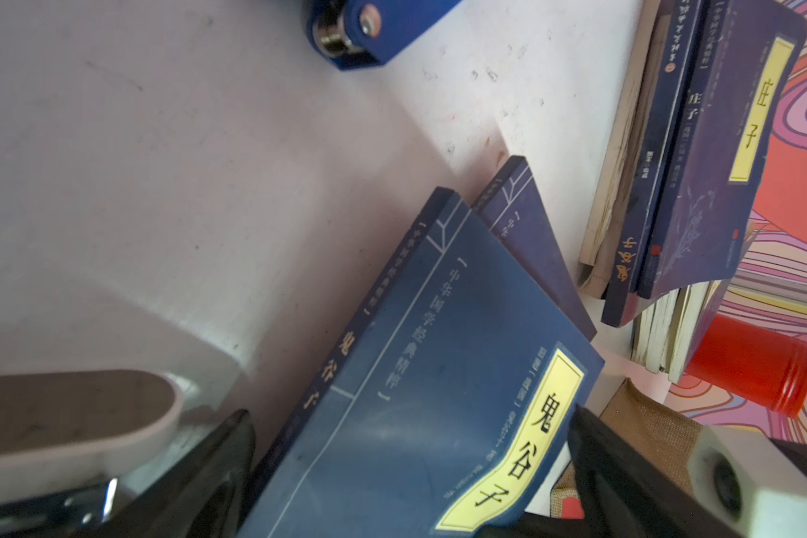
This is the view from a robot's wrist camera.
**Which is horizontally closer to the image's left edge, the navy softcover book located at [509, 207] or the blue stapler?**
the blue stapler

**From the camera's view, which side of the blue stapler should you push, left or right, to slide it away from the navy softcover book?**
right

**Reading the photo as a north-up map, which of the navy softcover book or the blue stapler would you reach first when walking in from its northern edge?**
the blue stapler

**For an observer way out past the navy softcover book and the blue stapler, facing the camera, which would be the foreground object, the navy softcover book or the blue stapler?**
the navy softcover book

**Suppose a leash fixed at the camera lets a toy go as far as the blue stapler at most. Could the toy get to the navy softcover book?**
no

